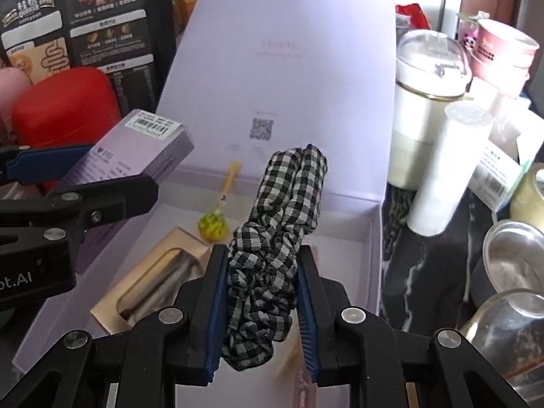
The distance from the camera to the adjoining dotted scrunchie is 11 centimeters.
